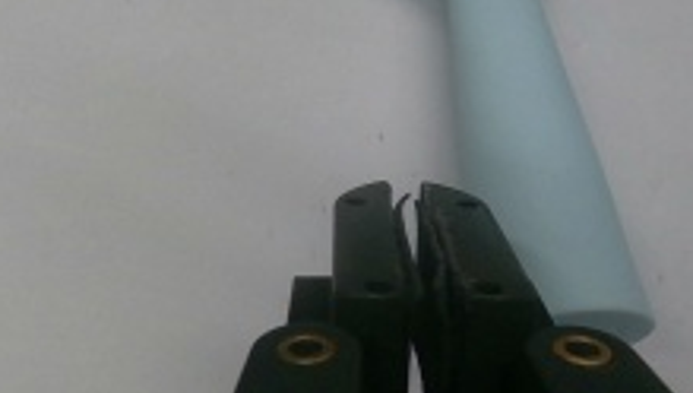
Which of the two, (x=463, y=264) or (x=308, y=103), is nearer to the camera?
(x=463, y=264)

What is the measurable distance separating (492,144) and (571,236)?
33 millimetres

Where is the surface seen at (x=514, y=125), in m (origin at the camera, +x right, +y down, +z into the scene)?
(0.033, -0.014, 0.138)

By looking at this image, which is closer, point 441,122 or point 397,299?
point 397,299

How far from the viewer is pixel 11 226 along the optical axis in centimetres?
15.2

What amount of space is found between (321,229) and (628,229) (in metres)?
0.066

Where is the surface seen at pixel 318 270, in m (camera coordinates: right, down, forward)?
(-0.006, 0.016, 0.145)

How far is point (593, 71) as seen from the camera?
0.168 meters

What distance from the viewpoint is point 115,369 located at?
0.446ft

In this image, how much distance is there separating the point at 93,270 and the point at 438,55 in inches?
3.76

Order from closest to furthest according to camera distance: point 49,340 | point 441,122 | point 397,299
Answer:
point 397,299
point 49,340
point 441,122

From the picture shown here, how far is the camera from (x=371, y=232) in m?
0.091

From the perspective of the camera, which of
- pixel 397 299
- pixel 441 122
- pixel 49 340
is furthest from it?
pixel 441 122

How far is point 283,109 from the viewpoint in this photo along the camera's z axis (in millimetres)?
165

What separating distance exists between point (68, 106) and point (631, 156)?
0.436 feet

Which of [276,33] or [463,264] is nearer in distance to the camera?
[463,264]

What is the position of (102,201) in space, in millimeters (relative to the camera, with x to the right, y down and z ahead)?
(-55, 1, 154)

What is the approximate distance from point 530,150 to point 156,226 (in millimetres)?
80

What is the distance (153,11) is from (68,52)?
0.024 m

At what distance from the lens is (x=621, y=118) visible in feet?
0.528

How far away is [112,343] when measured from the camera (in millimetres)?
139

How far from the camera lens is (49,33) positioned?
0.178 metres

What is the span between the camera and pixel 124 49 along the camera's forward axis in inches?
6.89
